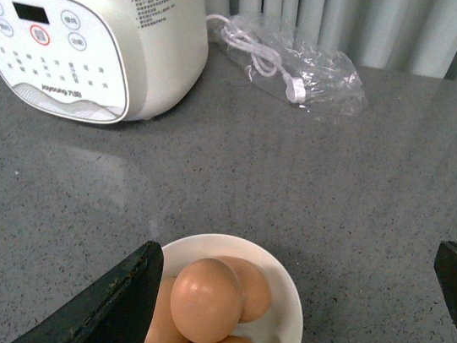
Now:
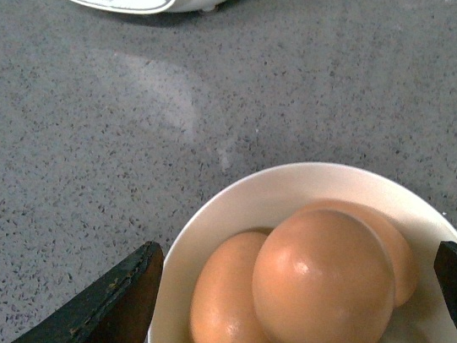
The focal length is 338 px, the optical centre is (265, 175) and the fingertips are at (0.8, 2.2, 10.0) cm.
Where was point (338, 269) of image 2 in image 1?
[211, 287]
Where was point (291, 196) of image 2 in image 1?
[198, 254]
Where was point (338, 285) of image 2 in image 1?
[210, 295]
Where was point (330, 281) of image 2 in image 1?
[206, 293]
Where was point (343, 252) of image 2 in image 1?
[214, 278]
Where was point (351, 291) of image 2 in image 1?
[217, 298]
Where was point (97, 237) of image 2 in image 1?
[58, 290]
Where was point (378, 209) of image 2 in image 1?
[249, 261]
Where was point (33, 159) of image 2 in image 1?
[2, 233]
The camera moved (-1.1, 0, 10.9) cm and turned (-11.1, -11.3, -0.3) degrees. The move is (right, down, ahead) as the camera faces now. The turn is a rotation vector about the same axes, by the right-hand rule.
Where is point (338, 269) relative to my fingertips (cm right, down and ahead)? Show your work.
Same point in image 1: (211, 287)
Lens distortion: small
With the camera's turn undone = (211, 287) rotated by (11.1, 11.3, 0.3) degrees = (279, 217)
Parallax in x = 279 - 338 = -59 px
Pixels from centre = 279 - 265 = 14 px
Depth = (focal length × move right - pixels from centre × move ahead) / parallax = (338 × (-1.1) - 14 × 10.9) / (-59) = (-371.8 - 152.6) / (-59) = -524.4 / (-59) = 8.9 cm
Right of the camera = (x - centre x) × depth / focal length = (338 - 265) × 8.9 / 338 = 1.9 cm
Down from the camera = (y - centre y) × depth / focal length = (269 - 175) × 8.9 / 338 = 2.5 cm
Offset = (right, down, depth) - fingertips = (1.9, 2.5, 8.9) - (0.8, 2.2, 10.0) = (1.1, 0.3, -1.1) cm
Would closing now pinch that exact spot? yes
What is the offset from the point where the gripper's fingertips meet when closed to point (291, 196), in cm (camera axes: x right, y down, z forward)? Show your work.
Same point in image 1: (198, 254)
Lens distortion: small
With the camera's turn undone = (198, 254) rotated by (11.1, 11.3, 0.3) degrees = (266, 186)
Parallax in x = 266 - 291 = -25 px
Pixels from centre = 266 - 265 = 1 px
Depth = (focal length × move right - pixels from centre × move ahead) / parallax = (338 × (-1.1) - 1 × 10.9) / (-25) = (-371.8 - 10.9) / (-25) = -382.7 / (-25) = 15.3 cm
Right of the camera = (x - centre x) × depth / focal length = (291 - 265) × 15.3 / 338 = 1.2 cm
Down from the camera = (y - centre y) × depth / focal length = (196 - 175) × 15.3 / 338 = 1.0 cm
Offset = (right, down, depth) - fingertips = (1.2, 1.0, 15.3) - (0.8, 2.2, 10.0) = (0.4, -1.2, 5.3) cm
Would closing now pinch that exact spot? no
